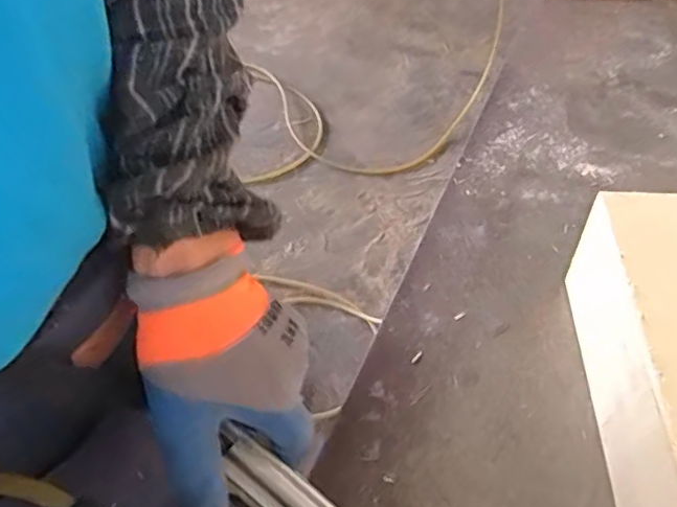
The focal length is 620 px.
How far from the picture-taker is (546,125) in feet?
2.495

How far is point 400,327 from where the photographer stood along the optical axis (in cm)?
58.1

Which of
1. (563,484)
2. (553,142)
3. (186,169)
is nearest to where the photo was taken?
(186,169)

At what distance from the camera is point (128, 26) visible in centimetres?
36.4

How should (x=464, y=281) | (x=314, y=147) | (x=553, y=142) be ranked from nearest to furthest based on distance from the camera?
(x=464, y=281) → (x=553, y=142) → (x=314, y=147)

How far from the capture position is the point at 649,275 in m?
0.432

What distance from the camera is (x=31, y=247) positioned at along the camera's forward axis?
0.302 metres

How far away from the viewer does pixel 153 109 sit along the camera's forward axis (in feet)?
1.200

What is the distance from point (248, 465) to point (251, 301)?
103mm

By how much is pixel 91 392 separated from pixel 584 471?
1.171ft

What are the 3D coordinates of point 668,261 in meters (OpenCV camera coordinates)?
(0.256, 0.006, 0.444)

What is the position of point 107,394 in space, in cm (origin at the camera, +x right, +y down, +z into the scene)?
(-13.6, 8.5, 40.1)

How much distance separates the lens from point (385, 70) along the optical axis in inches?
84.24

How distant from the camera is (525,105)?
801 millimetres

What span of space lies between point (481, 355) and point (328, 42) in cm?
191.3

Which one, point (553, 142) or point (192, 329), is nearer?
point (192, 329)

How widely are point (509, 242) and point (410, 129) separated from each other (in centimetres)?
142.3

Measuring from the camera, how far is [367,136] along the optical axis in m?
1.939

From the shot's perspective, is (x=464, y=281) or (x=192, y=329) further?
(x=464, y=281)

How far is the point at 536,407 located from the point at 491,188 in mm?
276

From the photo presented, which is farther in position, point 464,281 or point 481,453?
point 464,281

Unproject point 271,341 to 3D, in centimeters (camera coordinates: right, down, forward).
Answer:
(-3.8, 5.3, 38.2)

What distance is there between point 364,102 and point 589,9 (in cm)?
111.1
